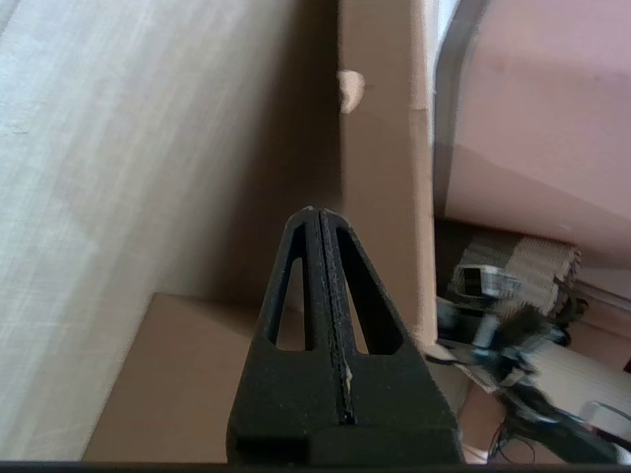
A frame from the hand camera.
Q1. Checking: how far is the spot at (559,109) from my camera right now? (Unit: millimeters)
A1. 676 mm

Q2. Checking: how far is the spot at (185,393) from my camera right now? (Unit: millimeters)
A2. 226 mm

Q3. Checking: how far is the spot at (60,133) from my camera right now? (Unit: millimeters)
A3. 163 mm

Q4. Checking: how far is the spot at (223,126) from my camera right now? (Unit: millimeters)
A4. 258 mm

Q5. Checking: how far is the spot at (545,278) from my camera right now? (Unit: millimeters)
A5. 1106 mm

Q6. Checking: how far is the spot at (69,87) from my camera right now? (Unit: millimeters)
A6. 161 mm

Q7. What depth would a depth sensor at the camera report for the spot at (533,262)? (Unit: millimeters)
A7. 1124 mm

